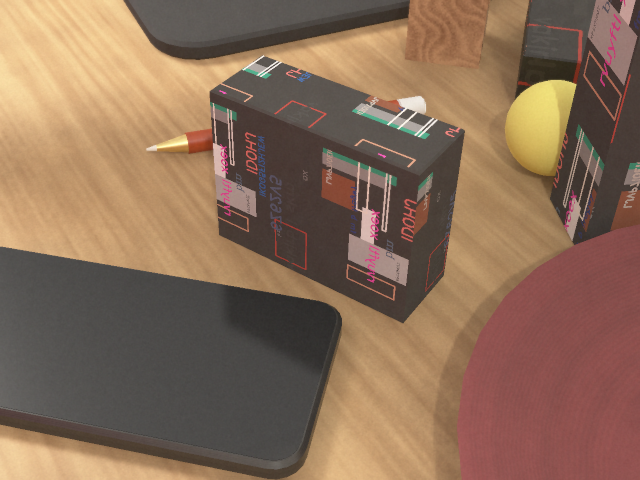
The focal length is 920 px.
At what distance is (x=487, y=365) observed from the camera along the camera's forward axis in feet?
0.918

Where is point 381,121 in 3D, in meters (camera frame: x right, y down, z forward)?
(0.020, -0.039, 0.302)

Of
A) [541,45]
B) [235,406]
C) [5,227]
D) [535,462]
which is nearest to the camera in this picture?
[535,462]

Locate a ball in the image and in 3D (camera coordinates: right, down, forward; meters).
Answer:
(539, 125), at (0.088, -0.046, 0.367)

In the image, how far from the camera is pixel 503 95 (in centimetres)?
44.1

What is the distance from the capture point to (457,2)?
1.439 feet

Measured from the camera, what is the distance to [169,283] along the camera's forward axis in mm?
326

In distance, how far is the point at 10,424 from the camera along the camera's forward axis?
0.285 m

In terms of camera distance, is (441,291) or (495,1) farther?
(495,1)

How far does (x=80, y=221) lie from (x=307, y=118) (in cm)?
11.4

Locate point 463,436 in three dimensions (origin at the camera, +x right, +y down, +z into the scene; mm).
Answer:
(40, 55, 258)

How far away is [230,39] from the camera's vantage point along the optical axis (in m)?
0.458

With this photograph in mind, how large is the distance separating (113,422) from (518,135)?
198 mm

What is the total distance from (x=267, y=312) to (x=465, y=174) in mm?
122

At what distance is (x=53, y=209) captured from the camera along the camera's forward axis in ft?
1.211

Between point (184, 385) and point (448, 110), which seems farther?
point (448, 110)

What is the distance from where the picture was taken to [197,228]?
36.2cm
